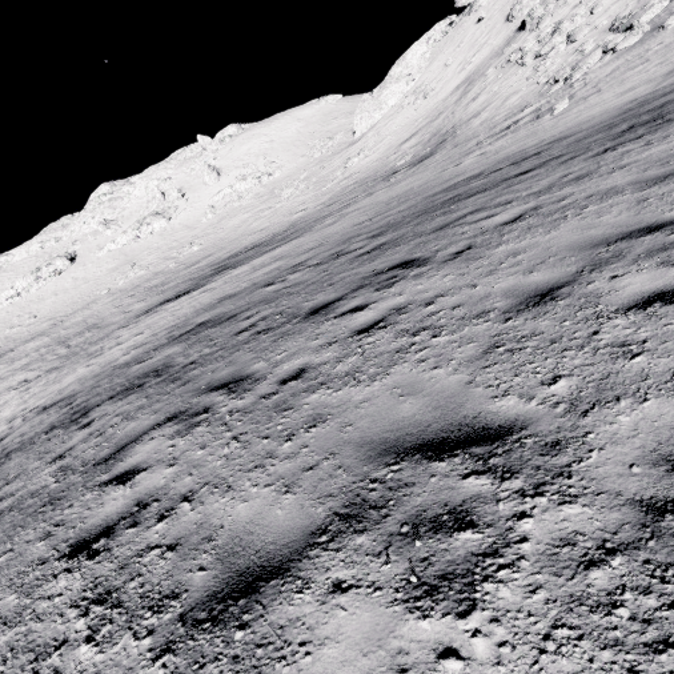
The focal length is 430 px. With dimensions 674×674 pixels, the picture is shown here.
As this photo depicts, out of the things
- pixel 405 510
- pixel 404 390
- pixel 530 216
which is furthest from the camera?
pixel 530 216

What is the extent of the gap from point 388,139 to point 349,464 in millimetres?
47226

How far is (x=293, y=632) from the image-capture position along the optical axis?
2223 mm

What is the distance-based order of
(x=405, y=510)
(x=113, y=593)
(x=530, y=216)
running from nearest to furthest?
(x=405, y=510) → (x=113, y=593) → (x=530, y=216)

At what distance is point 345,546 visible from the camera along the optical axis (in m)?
2.61

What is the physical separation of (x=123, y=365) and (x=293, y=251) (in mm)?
9033

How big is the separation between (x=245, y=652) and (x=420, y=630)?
96 centimetres

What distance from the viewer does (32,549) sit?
14.0ft

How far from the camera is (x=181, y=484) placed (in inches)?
164

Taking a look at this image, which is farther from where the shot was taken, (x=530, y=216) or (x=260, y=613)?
(x=530, y=216)

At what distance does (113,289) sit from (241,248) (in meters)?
21.5

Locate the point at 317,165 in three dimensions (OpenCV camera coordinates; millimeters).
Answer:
(-2504, -20933, 53101)

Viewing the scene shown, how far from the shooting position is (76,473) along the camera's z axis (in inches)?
234

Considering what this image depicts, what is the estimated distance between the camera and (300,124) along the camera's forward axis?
2625 inches

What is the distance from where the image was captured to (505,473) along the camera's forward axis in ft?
8.84

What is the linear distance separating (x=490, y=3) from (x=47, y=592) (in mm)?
60365

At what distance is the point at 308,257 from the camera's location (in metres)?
15.2

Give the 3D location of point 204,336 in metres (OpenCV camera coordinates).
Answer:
(-3.40, -0.01, 10.75)

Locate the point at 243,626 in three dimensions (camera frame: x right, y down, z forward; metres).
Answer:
(-0.54, 1.67, 2.37)

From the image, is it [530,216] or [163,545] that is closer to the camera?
[163,545]

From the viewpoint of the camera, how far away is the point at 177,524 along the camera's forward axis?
3.57m

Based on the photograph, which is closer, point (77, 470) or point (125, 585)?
point (125, 585)

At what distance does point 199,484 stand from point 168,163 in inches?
3309
